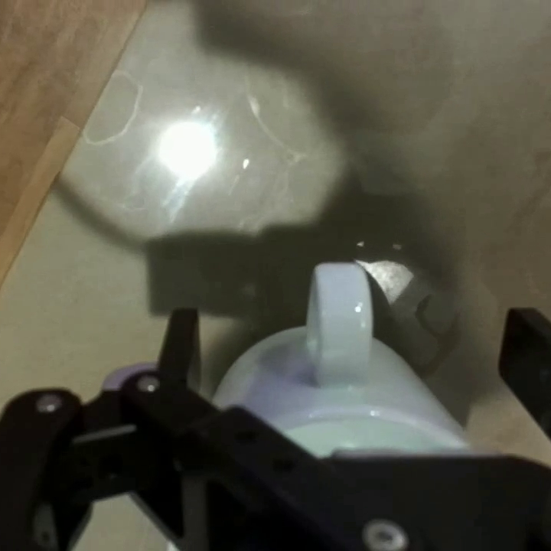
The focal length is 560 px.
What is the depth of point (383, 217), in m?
0.187
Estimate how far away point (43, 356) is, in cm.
20.5
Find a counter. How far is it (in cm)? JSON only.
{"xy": [93, 290], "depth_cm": 19.7}
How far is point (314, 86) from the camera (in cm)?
17.4
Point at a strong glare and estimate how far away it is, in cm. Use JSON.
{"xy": [187, 149], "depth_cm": 18.1}
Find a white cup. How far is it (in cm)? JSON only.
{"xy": [275, 382], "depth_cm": 15.7}
